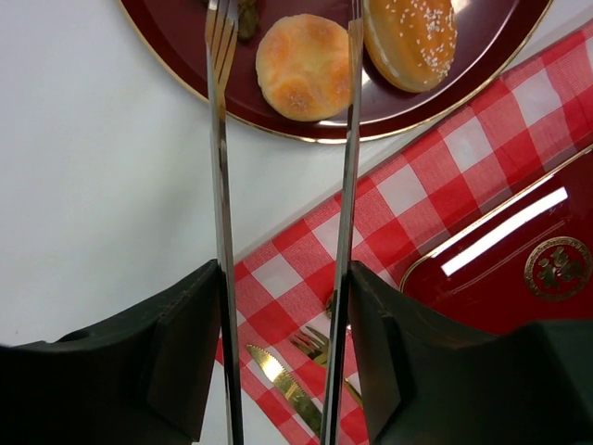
If this photo were flipped top-to-bottom, would the bread seen at (x=304, y=67) appear to the left or right of the browner seeded roll seen at (x=410, y=39)? -> Left
Does a push to the right in the image carry the bread seen at (x=304, y=67) away from or toward the browner seeded roll seen at (x=410, y=39)? -> Toward
